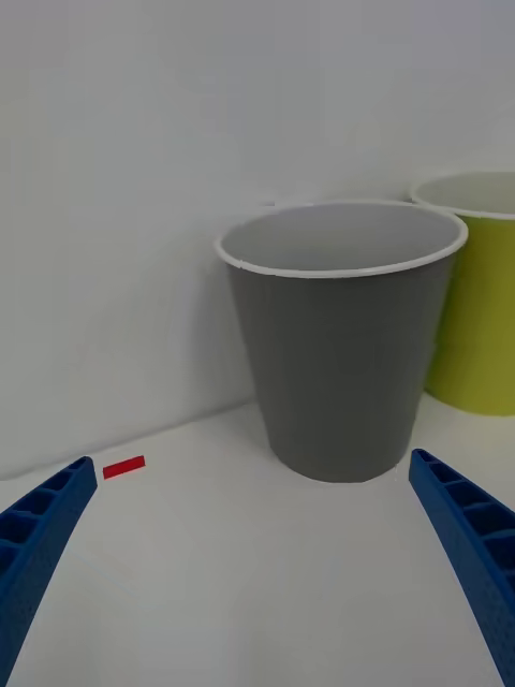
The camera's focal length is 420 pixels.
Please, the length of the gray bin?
27.9 centimeters
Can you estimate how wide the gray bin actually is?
17.5 centimeters
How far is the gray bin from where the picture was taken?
31.5 centimeters
